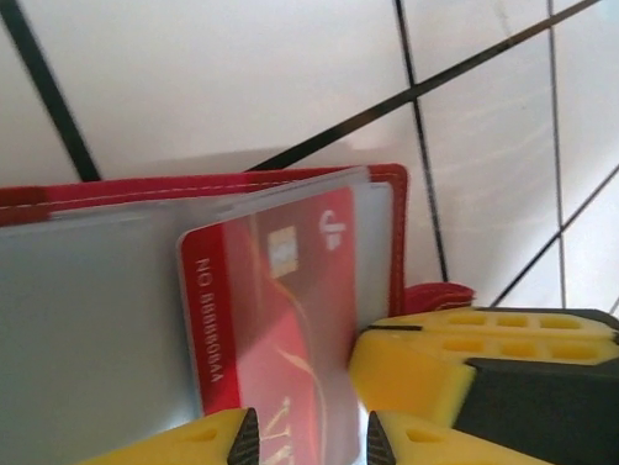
the spot at pixel column 260, row 329 camera distance = 4.3 inches
viewer distance to the spot at pixel column 155, row 135 = 3.9 inches
measured distance the spot at pixel column 155, row 135 to the spot at pixel column 276, row 405 = 2.7 inches
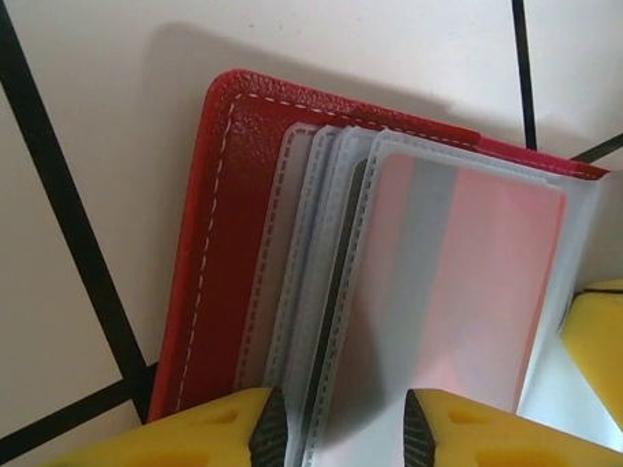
the spot at pixel column 321, row 186 camera distance = 3.5 inches
viewer distance to the spot at pixel column 298, row 97 = 3.5 inches
measured distance the spot at pixel column 321, row 186 to the spot at pixel column 299, row 313 = 0.9 inches
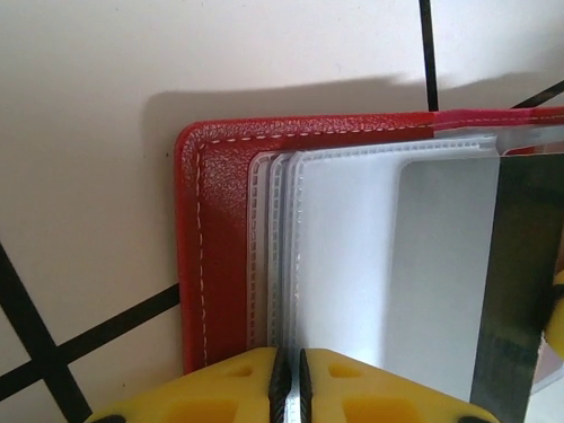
the spot at pixel column 177, row 61 camera distance = 2.9 inches
viewer distance to the spot at pixel column 206, row 240 = 3.1 inches
measured distance the spot at pixel column 315, row 248 to the spot at pixel column 495, row 331 = 2.7 inches
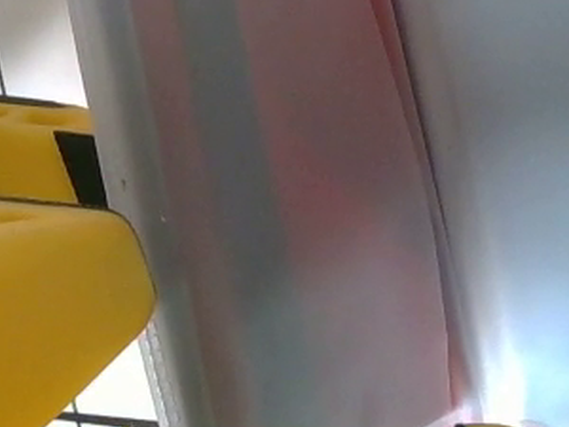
the spot at pixel column 200, row 139 camera distance = 4.3 inches
viewer distance to the spot at pixel column 327, row 408 = 4.8 inches
measured distance the spot at pixel column 399, row 327 to the spot at pixel column 69, row 426 = 8.4 inches
